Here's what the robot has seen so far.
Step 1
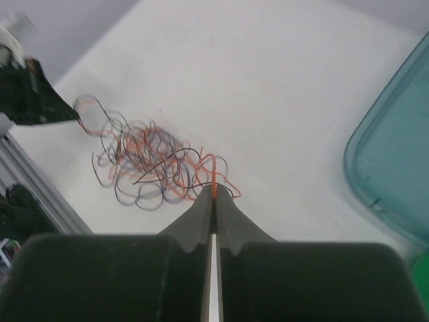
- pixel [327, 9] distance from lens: 56.5 centimetres
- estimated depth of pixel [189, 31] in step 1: 62.0 centimetres
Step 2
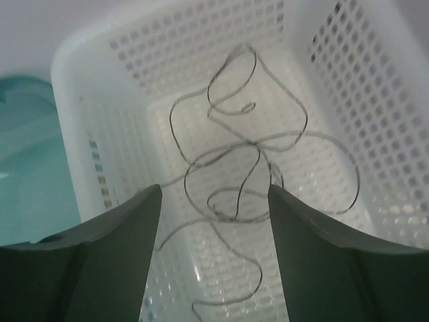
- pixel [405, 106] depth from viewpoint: 19.4 centimetres
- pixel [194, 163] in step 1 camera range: 50.6 centimetres
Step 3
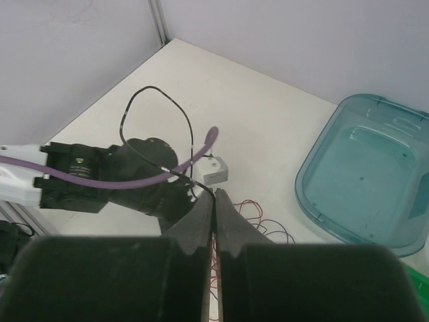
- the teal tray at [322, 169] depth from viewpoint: 63.2 centimetres
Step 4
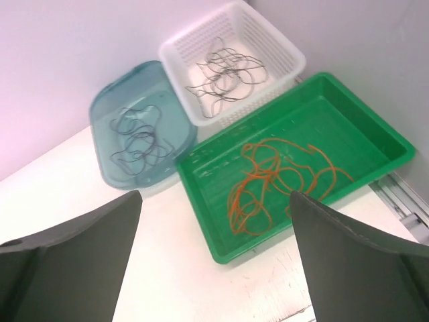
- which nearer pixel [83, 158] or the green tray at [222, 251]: the green tray at [222, 251]
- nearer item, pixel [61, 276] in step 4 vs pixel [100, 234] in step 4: pixel [61, 276] in step 4
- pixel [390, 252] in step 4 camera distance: 6.4 centimetres
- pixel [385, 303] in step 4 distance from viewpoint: 6.7 centimetres
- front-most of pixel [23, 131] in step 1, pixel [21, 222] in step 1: pixel [21, 222] in step 1
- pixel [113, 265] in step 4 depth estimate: 11.1 centimetres
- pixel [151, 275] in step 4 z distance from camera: 53.2 centimetres
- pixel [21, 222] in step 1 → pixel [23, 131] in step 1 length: 24.5 centimetres
